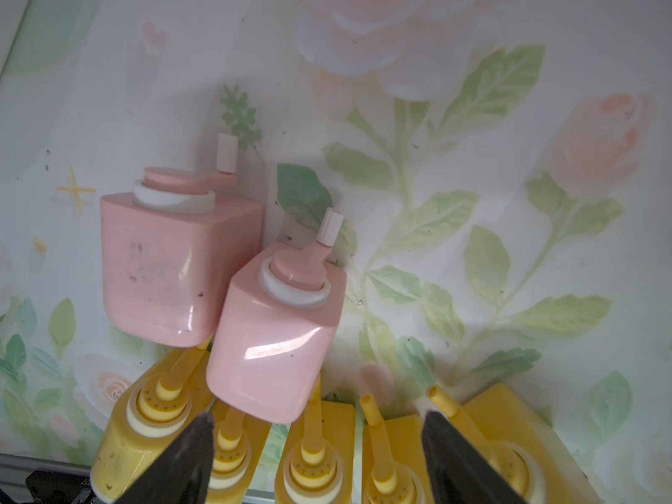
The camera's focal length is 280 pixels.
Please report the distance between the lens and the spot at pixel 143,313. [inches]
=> 5.1 inches
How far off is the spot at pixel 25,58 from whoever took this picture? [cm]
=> 17.7 centimeters
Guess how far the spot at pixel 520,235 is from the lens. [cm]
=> 18.3 centimeters
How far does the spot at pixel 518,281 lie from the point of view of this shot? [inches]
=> 7.5 inches
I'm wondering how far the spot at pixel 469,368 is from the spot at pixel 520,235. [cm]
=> 9.6 centimeters
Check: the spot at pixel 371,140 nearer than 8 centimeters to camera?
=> no
